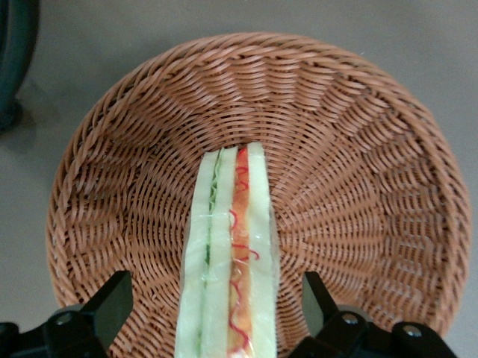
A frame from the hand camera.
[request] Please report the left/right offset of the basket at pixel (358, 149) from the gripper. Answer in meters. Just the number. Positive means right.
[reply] 0.107
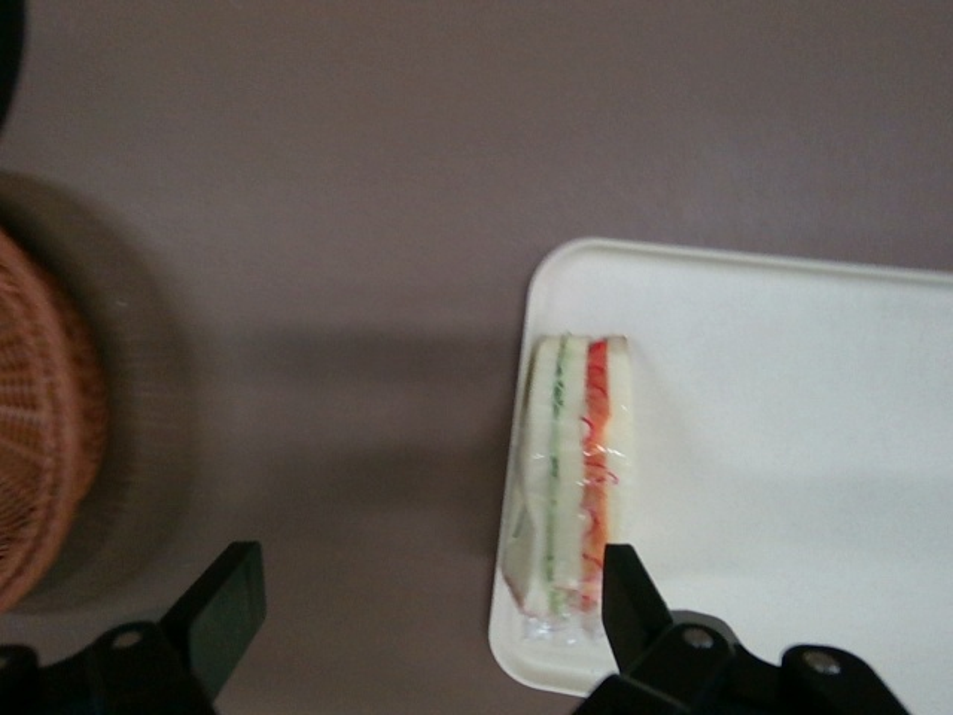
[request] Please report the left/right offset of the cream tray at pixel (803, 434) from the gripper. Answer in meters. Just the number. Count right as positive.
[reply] 0.191
